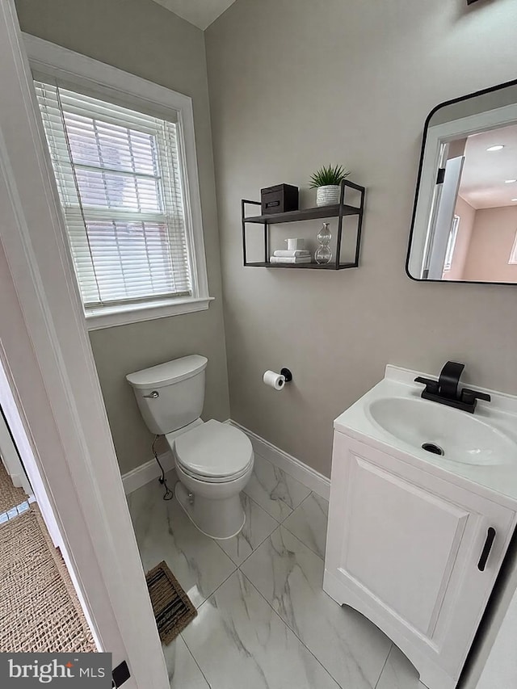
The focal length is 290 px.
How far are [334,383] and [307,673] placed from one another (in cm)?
112

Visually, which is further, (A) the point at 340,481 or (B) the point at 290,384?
(B) the point at 290,384

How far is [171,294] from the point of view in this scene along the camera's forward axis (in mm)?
1846

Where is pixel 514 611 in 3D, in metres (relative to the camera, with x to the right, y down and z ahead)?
(0.50, 0.52, 0.57)

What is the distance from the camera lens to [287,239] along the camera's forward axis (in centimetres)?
151

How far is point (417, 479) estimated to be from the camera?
2.84 feet

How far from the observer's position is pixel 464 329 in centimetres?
110

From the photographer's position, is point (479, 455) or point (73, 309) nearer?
point (73, 309)

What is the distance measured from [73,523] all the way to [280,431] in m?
1.40

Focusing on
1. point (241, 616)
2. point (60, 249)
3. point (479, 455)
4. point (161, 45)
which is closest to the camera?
point (60, 249)

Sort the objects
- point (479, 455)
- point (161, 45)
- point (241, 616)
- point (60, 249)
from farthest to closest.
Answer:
point (161, 45), point (241, 616), point (479, 455), point (60, 249)

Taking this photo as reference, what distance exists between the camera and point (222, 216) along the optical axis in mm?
1853

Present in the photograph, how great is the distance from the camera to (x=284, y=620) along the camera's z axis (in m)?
1.19

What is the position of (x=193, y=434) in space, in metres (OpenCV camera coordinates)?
(-0.36, 0.51, 1.63)

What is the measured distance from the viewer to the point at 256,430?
2141 millimetres

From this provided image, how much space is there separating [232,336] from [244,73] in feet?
4.77

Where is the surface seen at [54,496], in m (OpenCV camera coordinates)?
(-0.46, 0.34, 0.66)

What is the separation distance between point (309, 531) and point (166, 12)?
276 centimetres

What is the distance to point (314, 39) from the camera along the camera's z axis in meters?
1.24

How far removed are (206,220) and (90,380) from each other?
4.88 ft

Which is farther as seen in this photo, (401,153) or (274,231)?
(274,231)

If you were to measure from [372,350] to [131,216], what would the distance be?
1.44 metres

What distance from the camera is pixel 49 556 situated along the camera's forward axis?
146 cm
